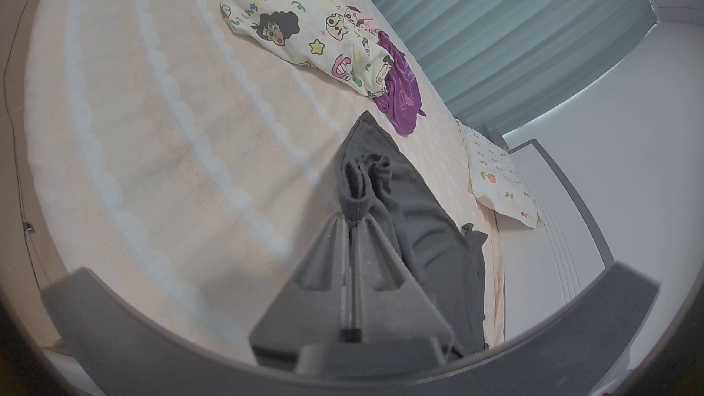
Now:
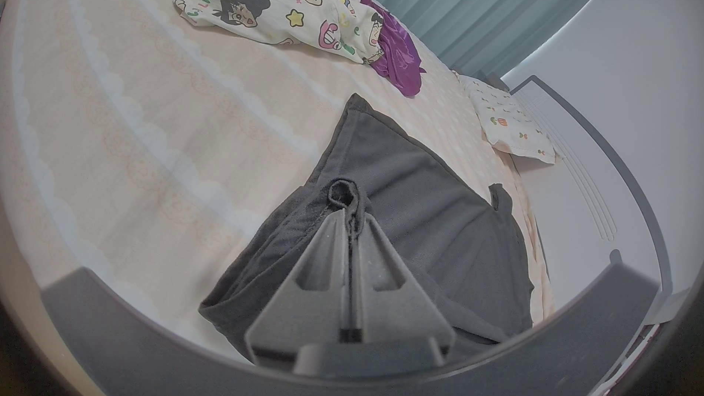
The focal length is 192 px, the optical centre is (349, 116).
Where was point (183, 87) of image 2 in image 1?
[215, 82]
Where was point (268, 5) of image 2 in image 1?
[297, 31]
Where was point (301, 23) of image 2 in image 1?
[320, 52]
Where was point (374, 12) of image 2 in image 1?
[387, 54]
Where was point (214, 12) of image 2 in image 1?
[252, 25]
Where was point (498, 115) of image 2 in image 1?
[489, 171]
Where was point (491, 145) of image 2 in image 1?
[475, 198]
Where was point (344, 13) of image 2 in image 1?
[359, 51]
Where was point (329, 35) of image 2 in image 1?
[341, 66]
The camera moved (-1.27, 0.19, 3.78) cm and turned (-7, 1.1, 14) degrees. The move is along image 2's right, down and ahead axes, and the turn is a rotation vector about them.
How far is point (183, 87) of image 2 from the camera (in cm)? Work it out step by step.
Same point in image 1: (215, 82)
Lens distortion: too large to triangulate
Depth by eye ~ 11.9 cm
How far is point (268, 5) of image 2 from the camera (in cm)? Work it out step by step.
Same point in image 1: (297, 31)
Lens distortion: too large to triangulate
Depth by eye ~ 18.1 cm
